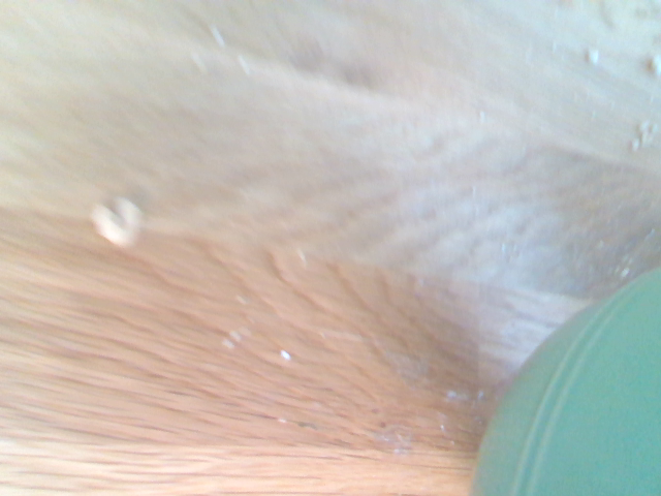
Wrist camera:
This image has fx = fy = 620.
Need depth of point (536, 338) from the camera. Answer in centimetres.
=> approximately 19.3 cm
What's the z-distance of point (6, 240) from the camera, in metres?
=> approximately 0.138 m
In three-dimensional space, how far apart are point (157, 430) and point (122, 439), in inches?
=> approximately 0.3 in
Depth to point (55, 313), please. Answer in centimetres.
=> approximately 14.0 cm
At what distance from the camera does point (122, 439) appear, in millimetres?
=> approximately 144 mm
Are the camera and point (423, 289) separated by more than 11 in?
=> nope
